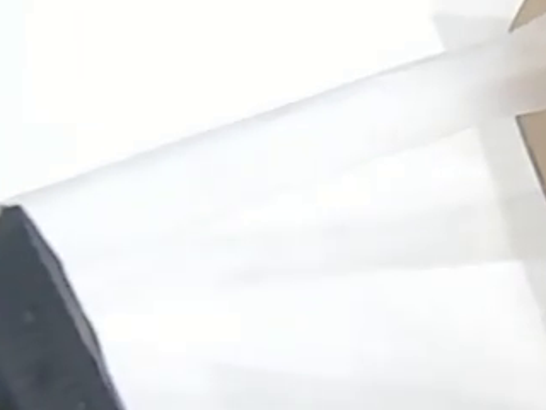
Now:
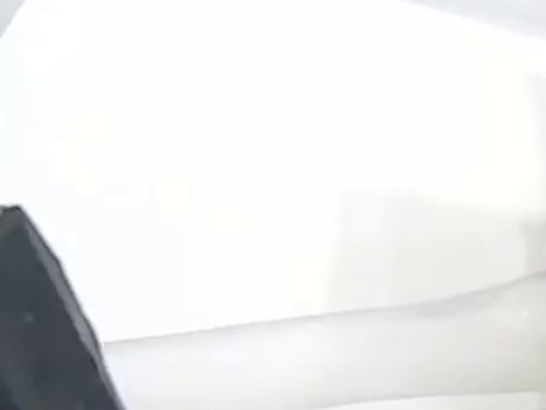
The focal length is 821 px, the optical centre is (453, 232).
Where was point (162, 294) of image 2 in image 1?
[88, 140]
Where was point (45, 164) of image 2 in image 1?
out of view
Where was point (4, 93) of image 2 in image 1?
out of view
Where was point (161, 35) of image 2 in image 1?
out of view
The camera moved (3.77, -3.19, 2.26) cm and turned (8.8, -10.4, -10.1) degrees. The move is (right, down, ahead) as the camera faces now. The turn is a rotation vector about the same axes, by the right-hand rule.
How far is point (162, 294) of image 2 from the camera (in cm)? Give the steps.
Same point in image 1: (88, 140)
Lens distortion: too large to triangulate
Depth ≈ 34.7 cm
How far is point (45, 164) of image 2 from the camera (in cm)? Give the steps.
Same point in image 1: out of view, so can't triangulate
Depth ≈ 36.8 cm
